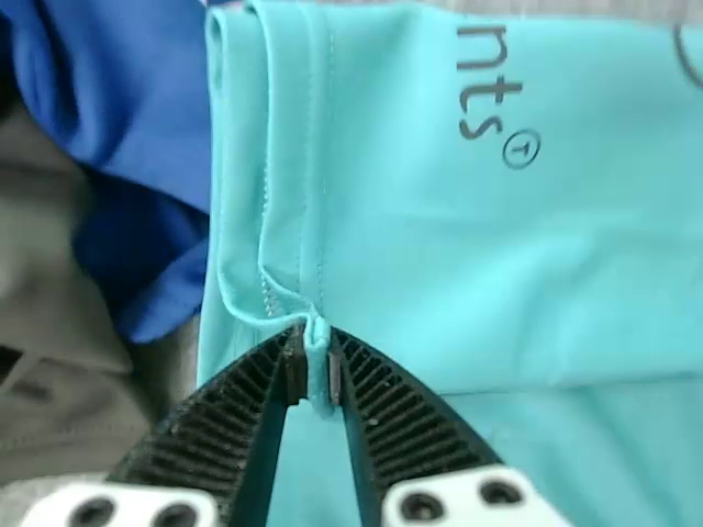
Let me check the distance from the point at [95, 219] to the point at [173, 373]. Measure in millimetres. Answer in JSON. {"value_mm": 59}
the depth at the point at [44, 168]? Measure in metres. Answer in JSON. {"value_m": 0.118}
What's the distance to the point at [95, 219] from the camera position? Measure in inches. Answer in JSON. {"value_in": 5.3}
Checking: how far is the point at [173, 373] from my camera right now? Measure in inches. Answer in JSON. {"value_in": 6.6}
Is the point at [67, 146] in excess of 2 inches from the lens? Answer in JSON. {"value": true}
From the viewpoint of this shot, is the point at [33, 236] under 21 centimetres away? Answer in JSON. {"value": true}
